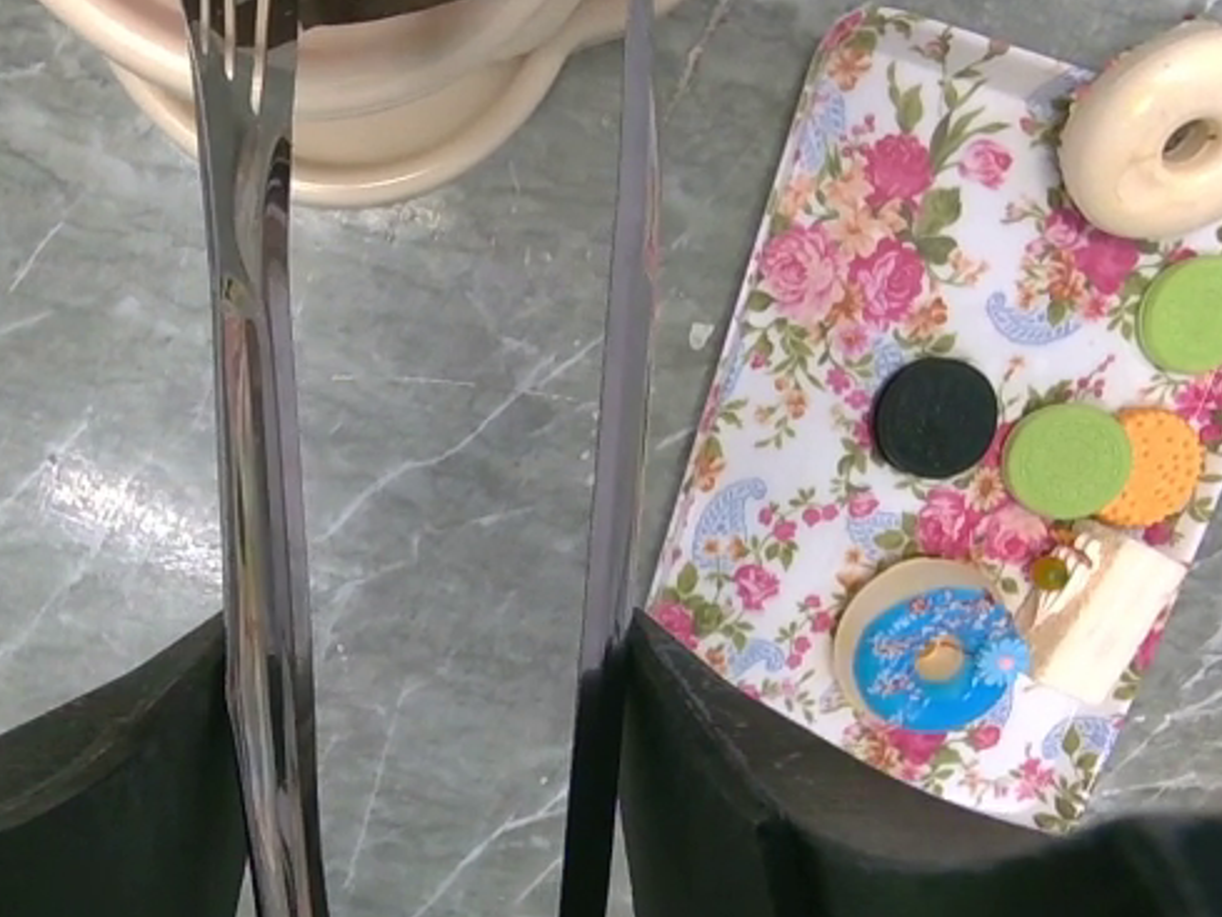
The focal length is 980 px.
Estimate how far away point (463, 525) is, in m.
0.374
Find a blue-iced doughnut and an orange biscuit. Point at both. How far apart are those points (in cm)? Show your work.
Blue-iced doughnut: pixel (965, 618), depth ≈ 36.1 cm
Orange biscuit: pixel (1170, 456), depth ≈ 37.8 cm
Difference in the image plane ≈ 10.8 cm
Depth difference = 37.8 - 36.1 = 1.7 cm
Straight-line distance = sqrt(difference in the image plane^2 + depth difference^2) = sqrt(10.8^2 + 1.7^2) = 10.9 cm
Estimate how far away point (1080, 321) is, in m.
0.373
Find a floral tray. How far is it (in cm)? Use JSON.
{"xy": [920, 231], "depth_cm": 35.9}
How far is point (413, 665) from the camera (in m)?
0.387
